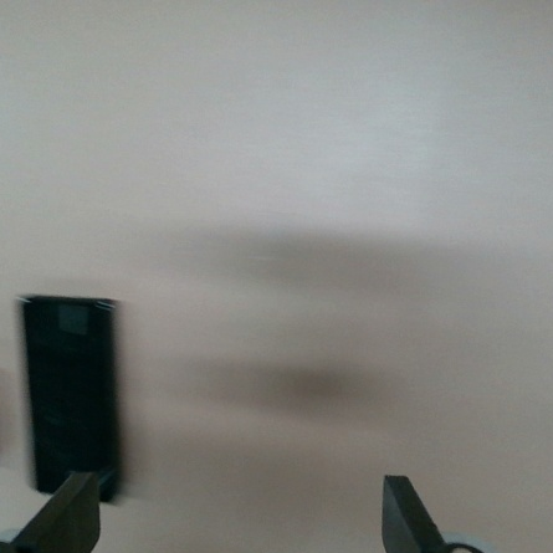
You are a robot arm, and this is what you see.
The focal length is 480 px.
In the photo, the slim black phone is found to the left of the gripper.
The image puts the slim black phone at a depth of 35 cm.
